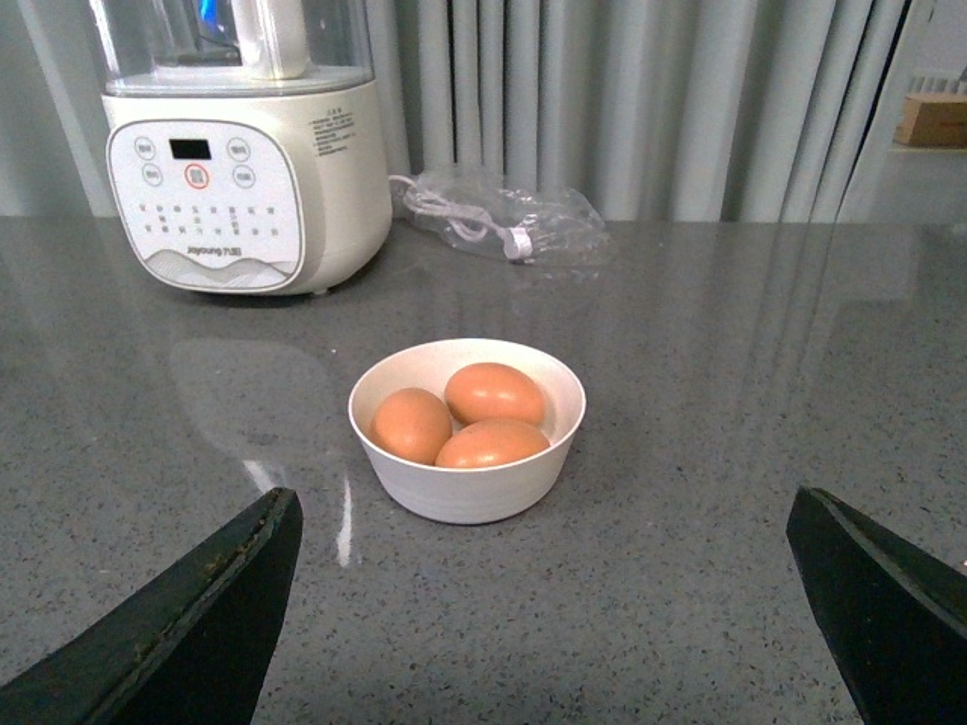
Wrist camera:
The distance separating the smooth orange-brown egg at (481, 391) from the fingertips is 8.9 inches.
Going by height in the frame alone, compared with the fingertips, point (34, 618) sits lower.
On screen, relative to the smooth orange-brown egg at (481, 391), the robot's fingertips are lower.
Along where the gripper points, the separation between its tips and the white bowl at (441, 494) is 5.1 inches.
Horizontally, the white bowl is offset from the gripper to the left.
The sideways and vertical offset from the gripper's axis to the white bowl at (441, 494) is 1.1 inches left and 4.4 inches down.
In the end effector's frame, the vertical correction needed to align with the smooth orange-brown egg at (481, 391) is 4.1 inches down.
